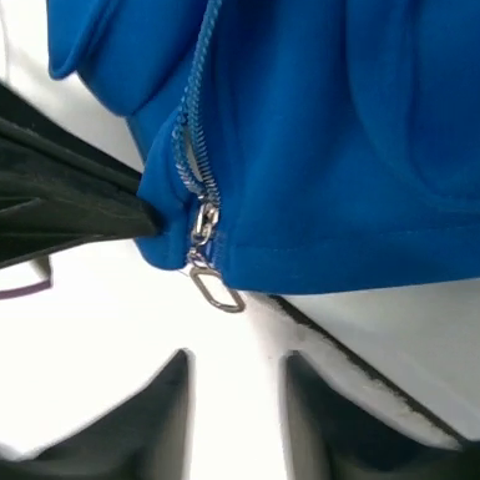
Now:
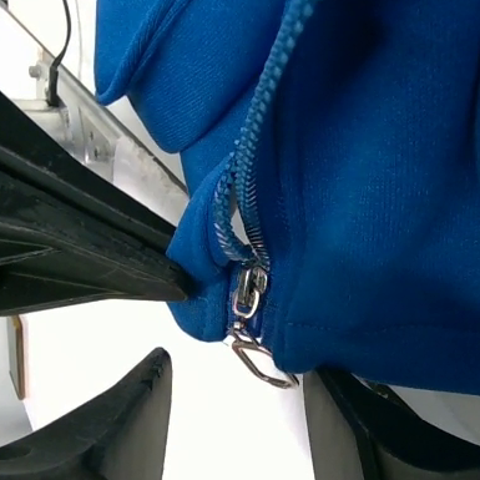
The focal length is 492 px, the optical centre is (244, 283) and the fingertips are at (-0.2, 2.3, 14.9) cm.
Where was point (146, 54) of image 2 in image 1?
[98, 32]
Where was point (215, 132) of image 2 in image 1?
[159, 96]
